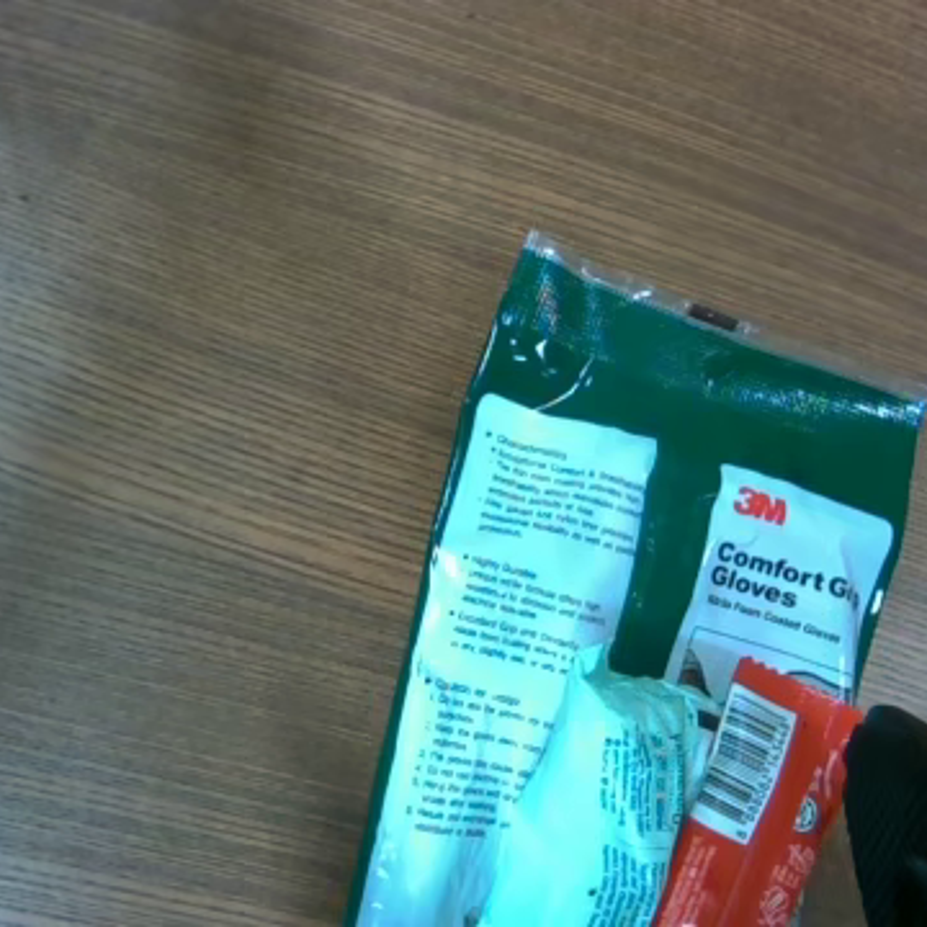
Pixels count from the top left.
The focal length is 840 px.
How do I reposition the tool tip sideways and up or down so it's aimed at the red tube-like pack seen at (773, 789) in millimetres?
Adjust 83 mm right and 76 mm down.
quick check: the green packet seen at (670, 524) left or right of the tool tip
From what I can see, right.
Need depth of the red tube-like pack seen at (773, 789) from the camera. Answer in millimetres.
The depth is 188 mm.
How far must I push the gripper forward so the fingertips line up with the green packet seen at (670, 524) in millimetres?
129 mm along the approach axis.
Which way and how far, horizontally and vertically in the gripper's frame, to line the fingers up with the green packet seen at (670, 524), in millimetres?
Shift 72 mm right and 44 mm down.
